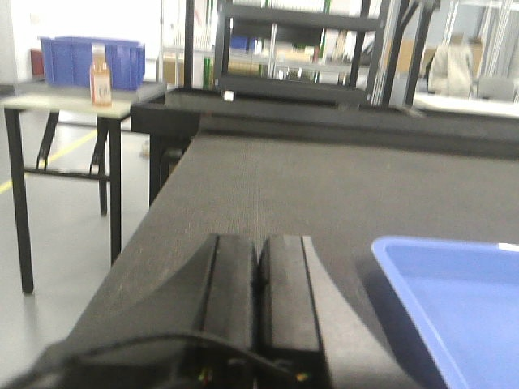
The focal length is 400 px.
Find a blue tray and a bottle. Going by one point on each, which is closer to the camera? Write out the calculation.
Blue tray: at (456, 288), depth ≈ 40.4 cm
Bottle: at (100, 70), depth ≈ 121.1 cm
Depths: 40.4 < 121.1
Closer: blue tray
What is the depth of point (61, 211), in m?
2.150
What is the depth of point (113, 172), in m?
1.289
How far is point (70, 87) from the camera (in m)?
1.333
